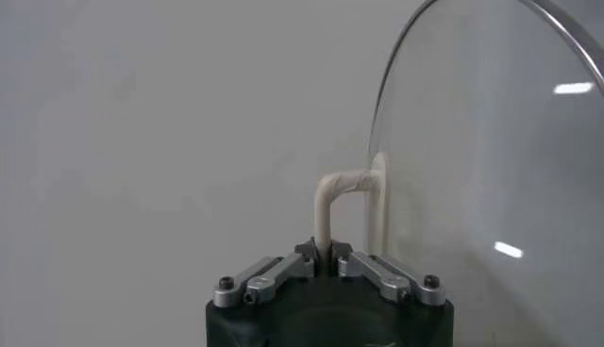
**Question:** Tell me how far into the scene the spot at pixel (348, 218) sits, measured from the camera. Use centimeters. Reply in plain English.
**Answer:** In camera coordinates, the spot at pixel (348, 218) has a depth of 48.3 centimeters.

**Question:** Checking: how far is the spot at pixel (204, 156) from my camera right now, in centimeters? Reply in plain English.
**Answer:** The spot at pixel (204, 156) has a depth from the camera of 50.6 centimeters.

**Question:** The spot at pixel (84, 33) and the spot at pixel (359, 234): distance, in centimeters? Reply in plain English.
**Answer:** The direct distance between the spot at pixel (84, 33) and the spot at pixel (359, 234) works out to 54.8 centimeters.

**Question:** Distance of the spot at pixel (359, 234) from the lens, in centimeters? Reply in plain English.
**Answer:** The z-distance from the camera to the spot at pixel (359, 234) is 48.5 centimeters.

